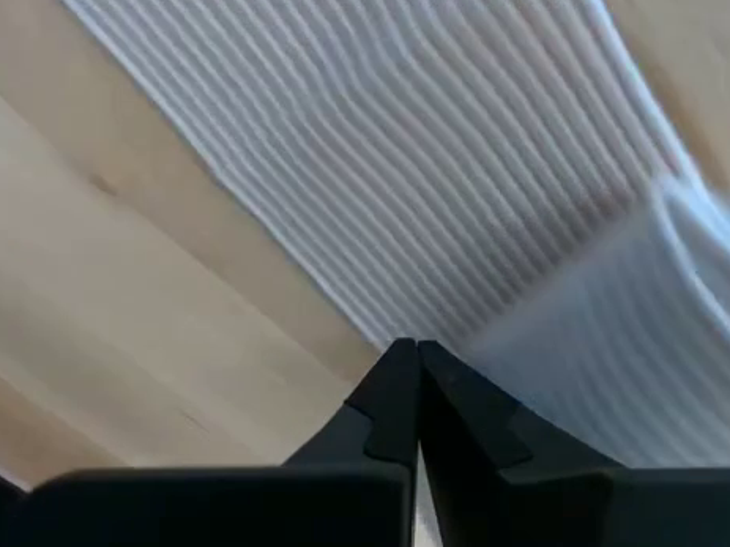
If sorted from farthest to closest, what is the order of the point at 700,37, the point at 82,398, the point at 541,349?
the point at 82,398, the point at 541,349, the point at 700,37

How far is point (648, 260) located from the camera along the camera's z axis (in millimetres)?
96

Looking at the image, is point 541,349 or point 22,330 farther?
point 22,330

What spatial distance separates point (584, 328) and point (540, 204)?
1.12 inches

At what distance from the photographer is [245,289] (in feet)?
0.405

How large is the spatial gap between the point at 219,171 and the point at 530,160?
2.50 inches

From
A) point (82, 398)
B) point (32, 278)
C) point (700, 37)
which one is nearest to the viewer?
point (700, 37)

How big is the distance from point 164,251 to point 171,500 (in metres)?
0.096

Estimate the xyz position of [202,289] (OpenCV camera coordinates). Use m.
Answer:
(-0.040, 0.004, 0.126)

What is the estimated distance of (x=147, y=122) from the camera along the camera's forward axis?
10.6 cm

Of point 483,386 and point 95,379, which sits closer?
point 483,386

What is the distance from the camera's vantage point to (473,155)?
97 millimetres

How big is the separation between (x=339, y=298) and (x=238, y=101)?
0.048 metres

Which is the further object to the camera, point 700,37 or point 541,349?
point 541,349

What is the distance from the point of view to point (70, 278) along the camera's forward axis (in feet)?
0.433

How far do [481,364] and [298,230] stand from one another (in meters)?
0.051

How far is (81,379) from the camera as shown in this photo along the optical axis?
0.497 feet

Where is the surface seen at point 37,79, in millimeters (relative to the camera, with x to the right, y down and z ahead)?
(-69, -40, 106)

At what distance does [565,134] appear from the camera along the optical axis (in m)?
0.092

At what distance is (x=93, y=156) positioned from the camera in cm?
11.3

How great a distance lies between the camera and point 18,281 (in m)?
0.136

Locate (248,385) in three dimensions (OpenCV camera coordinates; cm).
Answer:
(-3.2, 3.1, 14.0)
